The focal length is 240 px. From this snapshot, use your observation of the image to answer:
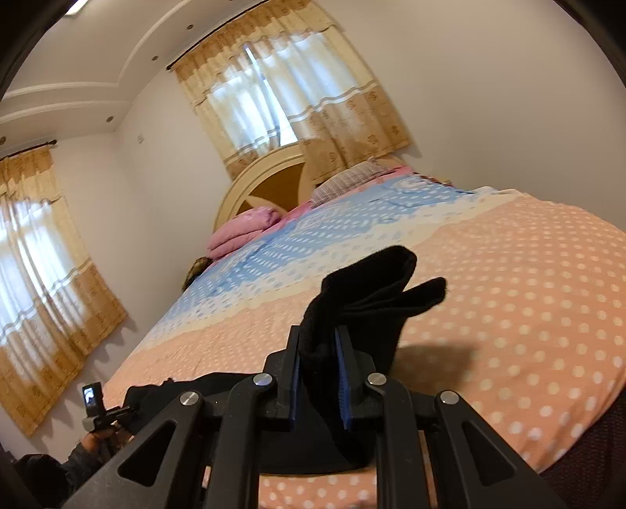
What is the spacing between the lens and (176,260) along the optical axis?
2.39 m

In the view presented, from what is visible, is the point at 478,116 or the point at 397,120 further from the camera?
the point at 397,120

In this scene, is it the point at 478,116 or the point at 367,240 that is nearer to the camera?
the point at 367,240

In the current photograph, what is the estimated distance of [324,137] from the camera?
1.70 meters

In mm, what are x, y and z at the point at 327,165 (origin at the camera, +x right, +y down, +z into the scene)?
(101, -829, 1793)

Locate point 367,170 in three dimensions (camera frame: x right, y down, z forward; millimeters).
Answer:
(369, -688, 1561)

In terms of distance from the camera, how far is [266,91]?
63.23 inches

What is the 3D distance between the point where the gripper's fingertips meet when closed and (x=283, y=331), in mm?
310

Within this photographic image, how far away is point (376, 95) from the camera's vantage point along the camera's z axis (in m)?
1.53

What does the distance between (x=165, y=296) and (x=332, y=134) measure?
2.17 m

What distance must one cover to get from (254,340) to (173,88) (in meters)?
2.68

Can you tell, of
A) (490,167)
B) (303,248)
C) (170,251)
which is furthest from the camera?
(170,251)

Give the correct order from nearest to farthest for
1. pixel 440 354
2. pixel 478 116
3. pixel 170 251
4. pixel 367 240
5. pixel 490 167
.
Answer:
1. pixel 440 354
2. pixel 367 240
3. pixel 478 116
4. pixel 490 167
5. pixel 170 251

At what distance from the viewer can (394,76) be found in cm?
143.1

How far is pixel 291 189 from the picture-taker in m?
1.95

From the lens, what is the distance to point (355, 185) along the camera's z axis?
155.8 centimetres

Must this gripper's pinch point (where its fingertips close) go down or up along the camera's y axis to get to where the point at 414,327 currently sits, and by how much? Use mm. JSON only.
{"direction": "down", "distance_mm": 27}

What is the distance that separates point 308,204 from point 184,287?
138.6 cm

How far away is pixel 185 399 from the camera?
61mm

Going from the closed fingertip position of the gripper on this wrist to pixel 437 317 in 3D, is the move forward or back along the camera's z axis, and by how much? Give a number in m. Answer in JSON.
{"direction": "forward", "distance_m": 0.101}

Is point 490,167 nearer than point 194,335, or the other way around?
point 194,335

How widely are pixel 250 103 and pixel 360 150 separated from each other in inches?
41.30

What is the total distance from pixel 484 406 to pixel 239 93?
235.7 centimetres

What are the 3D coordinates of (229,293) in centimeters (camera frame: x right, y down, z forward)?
(-31.6, 8.9, 85.1)

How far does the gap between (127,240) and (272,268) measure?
1986 millimetres

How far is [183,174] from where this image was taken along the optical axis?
6.638 feet

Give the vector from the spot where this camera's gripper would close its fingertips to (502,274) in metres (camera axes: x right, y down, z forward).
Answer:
(0.208, -0.031, 0.079)
